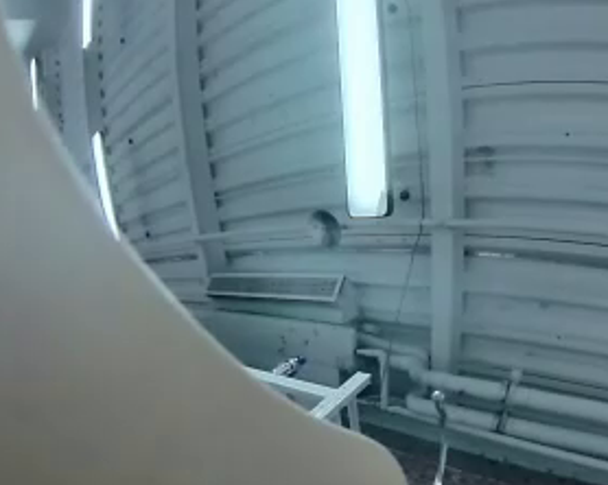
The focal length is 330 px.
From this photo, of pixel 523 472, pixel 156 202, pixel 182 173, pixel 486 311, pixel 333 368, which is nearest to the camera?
pixel 523 472

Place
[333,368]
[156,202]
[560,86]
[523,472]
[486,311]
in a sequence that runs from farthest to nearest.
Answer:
[156,202] > [333,368] > [486,311] > [560,86] > [523,472]

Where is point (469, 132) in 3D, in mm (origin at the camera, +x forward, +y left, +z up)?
(1573, -770, 585)

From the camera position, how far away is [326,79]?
2.035m

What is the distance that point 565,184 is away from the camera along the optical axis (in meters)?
1.291

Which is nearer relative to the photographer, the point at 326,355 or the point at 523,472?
the point at 523,472

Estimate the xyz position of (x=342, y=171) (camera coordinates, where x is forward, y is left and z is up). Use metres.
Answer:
(2.045, -0.217, 0.423)

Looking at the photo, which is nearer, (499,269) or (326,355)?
(499,269)

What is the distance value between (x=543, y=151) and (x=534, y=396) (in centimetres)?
111.9

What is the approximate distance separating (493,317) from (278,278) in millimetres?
1320

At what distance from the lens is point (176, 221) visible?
3.214 meters

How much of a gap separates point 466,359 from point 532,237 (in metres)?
0.767

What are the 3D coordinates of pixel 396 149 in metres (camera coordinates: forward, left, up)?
(1.820, -0.478, 0.516)

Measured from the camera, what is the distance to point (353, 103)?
1.512 metres

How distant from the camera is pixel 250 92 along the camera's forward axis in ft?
8.028

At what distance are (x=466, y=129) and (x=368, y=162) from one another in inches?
21.76

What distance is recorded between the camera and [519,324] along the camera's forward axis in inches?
57.02

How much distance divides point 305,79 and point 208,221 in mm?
1307

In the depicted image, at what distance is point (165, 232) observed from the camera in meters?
3.382

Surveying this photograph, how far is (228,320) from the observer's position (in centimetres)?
247.2

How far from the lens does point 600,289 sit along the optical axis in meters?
1.187

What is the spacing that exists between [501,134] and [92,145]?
3.633 metres

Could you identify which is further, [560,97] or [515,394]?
[560,97]
